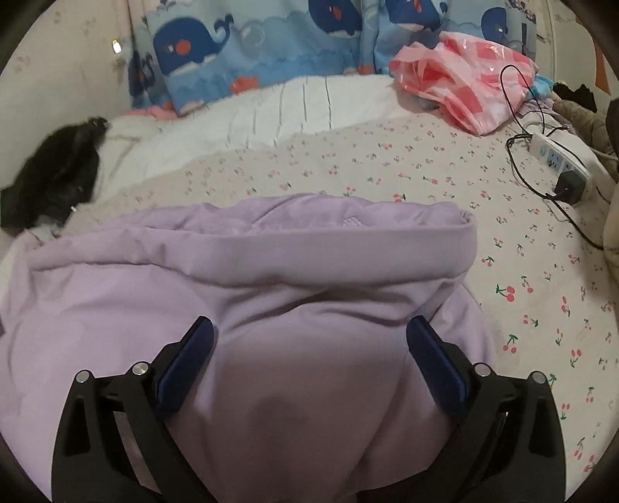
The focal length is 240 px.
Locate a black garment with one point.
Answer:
(50,174)

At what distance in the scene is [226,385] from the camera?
3.67 inches

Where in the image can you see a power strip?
(561, 159)

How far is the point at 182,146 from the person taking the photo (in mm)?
495

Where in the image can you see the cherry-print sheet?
(522, 271)

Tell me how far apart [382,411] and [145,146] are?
81.1 centimetres

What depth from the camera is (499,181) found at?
206 millimetres

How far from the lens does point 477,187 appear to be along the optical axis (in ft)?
0.670

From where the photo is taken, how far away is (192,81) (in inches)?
23.98

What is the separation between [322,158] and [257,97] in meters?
0.415

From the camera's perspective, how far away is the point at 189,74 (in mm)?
587

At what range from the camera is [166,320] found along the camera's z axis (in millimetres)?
118

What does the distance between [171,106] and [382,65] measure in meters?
0.772

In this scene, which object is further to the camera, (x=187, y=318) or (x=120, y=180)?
(x=120, y=180)

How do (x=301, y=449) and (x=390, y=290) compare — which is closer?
(x=301, y=449)

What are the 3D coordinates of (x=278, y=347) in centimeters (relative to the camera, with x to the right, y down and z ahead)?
(-1.3, 4.4, 10.5)

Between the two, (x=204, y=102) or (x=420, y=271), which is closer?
(x=420, y=271)

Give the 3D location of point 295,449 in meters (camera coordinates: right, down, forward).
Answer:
(-0.005, 0.085, 0.076)

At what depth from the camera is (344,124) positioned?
417mm

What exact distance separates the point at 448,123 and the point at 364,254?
41.2 centimetres

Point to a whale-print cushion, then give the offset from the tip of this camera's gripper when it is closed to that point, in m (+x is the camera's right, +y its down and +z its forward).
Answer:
(240,54), offset (-0.225, -0.709, 0.443)

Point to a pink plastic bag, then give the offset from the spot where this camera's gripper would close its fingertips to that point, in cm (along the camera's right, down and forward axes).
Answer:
[464,81], offset (31.1, -37.4, 16.6)
